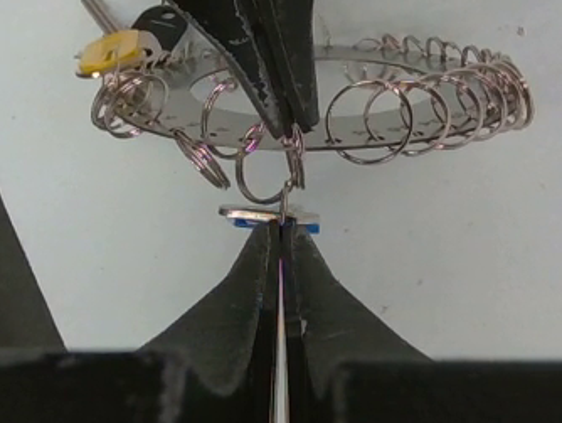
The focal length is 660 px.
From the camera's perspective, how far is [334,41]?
0.965 feet

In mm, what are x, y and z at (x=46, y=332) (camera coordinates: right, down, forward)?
(-103, 53, 294)

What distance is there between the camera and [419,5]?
0.980ft

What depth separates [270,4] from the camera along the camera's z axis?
11.8 centimetres

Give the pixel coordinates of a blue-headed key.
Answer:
[271,216]

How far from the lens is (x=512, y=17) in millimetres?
303

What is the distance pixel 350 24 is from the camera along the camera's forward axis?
29.6cm

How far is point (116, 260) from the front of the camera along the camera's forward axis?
0.955 ft

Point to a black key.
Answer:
[162,24]

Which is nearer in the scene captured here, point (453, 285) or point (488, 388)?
point (488, 388)

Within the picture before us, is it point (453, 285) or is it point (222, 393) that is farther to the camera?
point (453, 285)

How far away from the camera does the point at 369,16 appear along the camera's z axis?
0.297 meters

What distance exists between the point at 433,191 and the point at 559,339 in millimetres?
91

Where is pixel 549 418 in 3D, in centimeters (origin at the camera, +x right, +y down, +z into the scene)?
(1.3, 1.0, 3.3)

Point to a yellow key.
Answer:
(111, 53)

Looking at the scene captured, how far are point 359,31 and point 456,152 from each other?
0.072 meters

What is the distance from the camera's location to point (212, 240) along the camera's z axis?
294 millimetres

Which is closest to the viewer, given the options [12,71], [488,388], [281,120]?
[488,388]

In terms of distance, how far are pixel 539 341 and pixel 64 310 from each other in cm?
21.5

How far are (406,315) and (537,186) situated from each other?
0.087m
